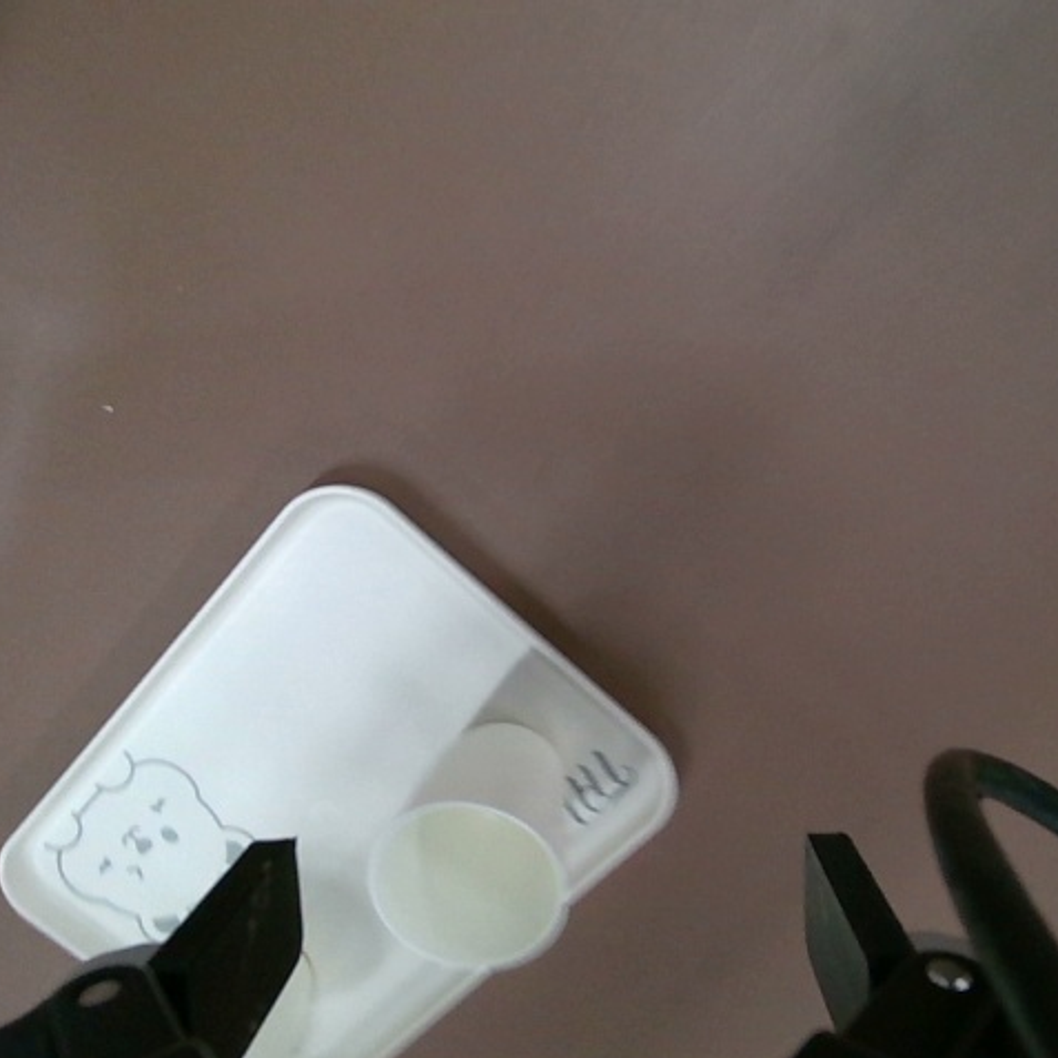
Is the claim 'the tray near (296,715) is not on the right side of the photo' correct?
yes
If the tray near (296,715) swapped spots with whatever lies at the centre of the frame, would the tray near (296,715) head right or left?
right
